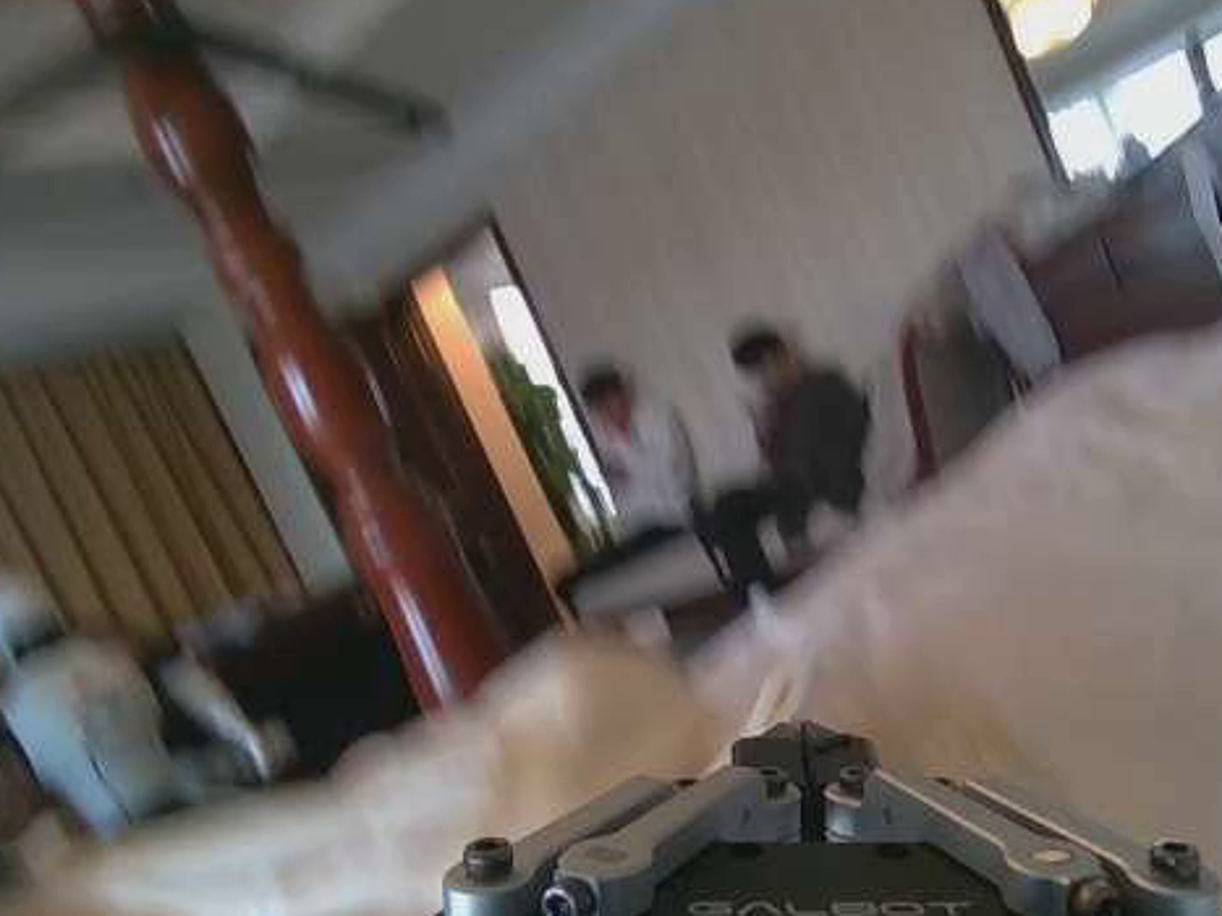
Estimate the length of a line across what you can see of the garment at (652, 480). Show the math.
True size ≈ 51.7 cm
Opposite edges: (633, 408), (664, 525)
Apparent size = √((664 − 633)² + (525 − 408)²) = 121 px
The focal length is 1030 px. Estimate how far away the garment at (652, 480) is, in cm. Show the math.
Depth = focal length × true size ÷ apparent size = 1030 × 51.7 ÷ 121 = 440.1 cm
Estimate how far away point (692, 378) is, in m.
4.414
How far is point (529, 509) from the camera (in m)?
5.600
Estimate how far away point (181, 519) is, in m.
4.911
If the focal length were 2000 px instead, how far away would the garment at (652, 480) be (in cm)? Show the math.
Depth = focal length × true size ÷ apparent size = 2000 × 51.7 ÷ 121 = 854.5 cm
